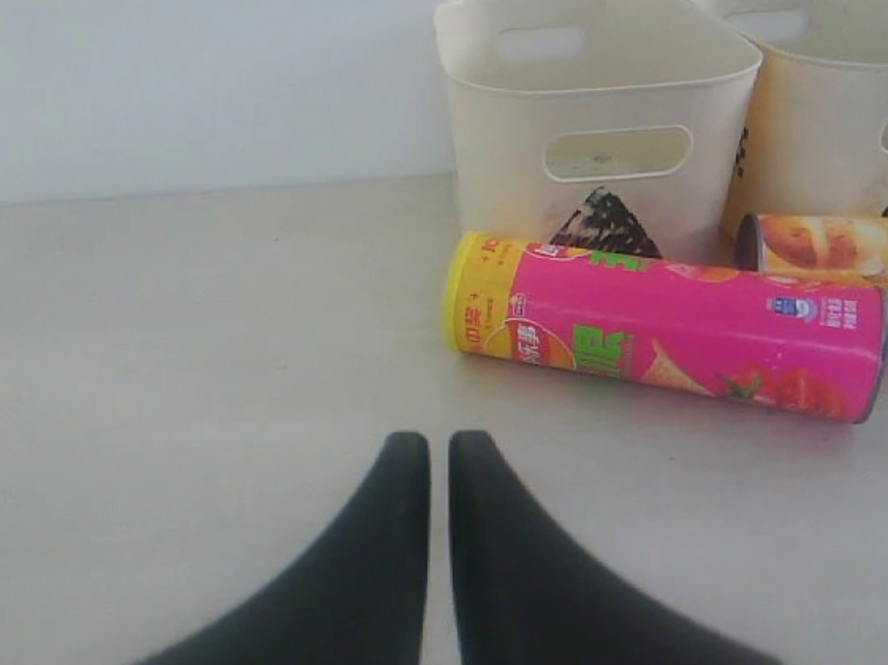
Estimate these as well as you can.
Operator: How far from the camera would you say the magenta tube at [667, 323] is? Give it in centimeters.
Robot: around 38 cm
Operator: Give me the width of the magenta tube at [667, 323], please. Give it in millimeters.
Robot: around 63 mm
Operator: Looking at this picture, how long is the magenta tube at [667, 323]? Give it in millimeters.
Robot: around 209 mm
